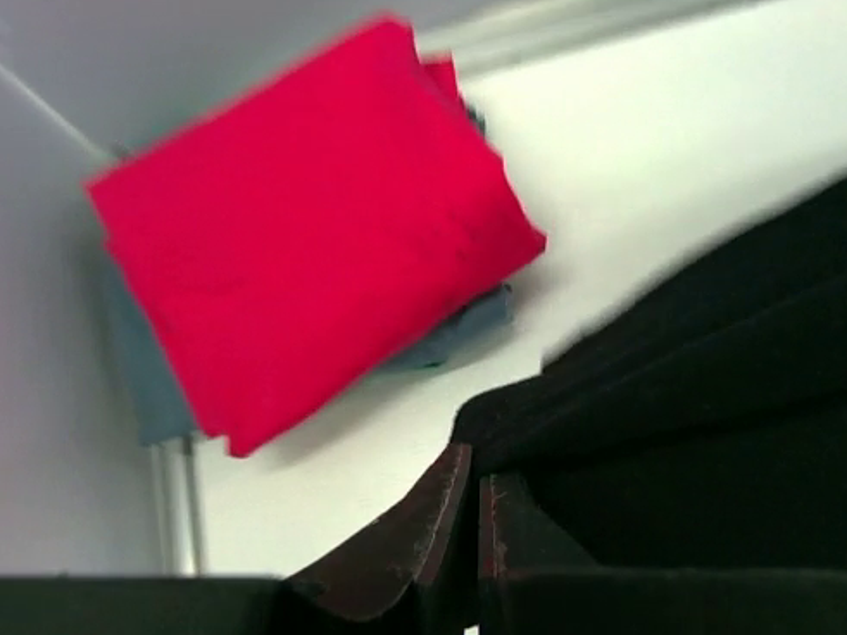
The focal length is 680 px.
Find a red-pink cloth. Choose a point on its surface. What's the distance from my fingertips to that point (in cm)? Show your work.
Where the fingertips would meet: pixel (478, 462), depth ≈ 14.9 cm
Red-pink cloth: pixel (321, 220), depth ≈ 39.8 cm
Ahead = object depth - fingertip depth = 39.8 - 14.9 = 24.9 cm
Right of the fingertips ≈ -10.2 cm
Down from the fingertips ≈ -11.5 cm
Distance = √(ahead² + right² + down²) = √(24.9² + (-10.2)² + (-11.5)²) = 29.3 cm
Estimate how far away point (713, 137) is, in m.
0.473
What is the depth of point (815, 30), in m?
0.483
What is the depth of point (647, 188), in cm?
47.1
